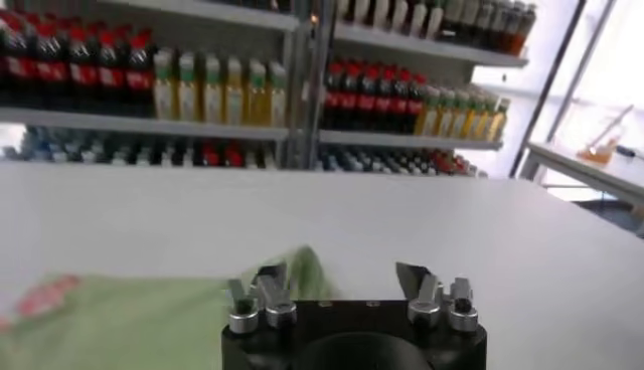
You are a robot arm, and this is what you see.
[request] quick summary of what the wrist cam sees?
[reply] A black gripper over a white table with a green cloth on it, and shelves of bottled drinks in the background.
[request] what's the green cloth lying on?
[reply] It's lying on the white table.
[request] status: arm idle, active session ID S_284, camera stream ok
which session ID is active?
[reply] The active session ID is S_284.
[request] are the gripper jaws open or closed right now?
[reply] open
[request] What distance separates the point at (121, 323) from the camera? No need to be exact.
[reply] The z-distance from the camera to the point at (121, 323) is 30 centimeters.
